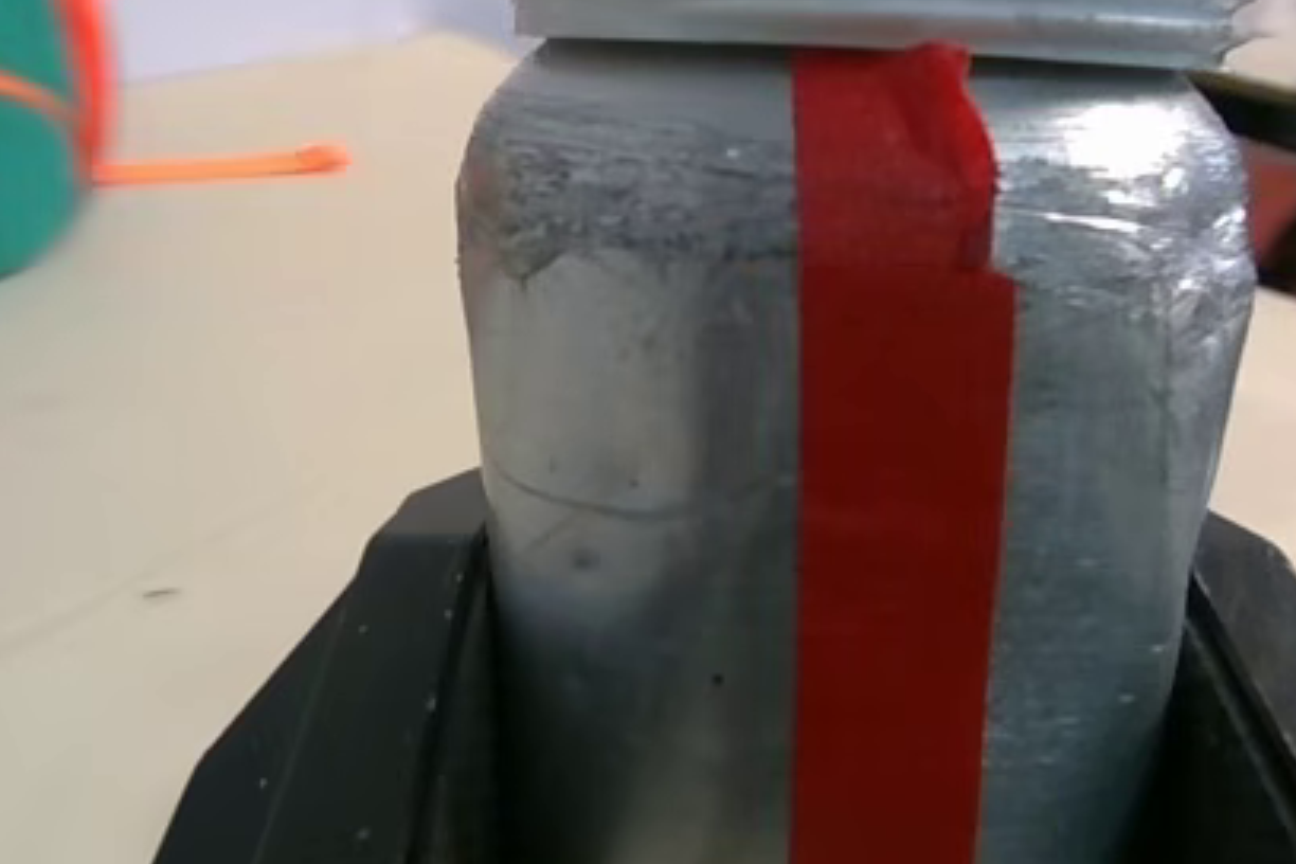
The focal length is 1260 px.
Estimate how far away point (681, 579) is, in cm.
6.4
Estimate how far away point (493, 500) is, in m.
0.07
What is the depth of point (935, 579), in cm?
6.1
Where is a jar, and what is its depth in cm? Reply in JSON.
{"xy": [833, 547], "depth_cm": 6.1}
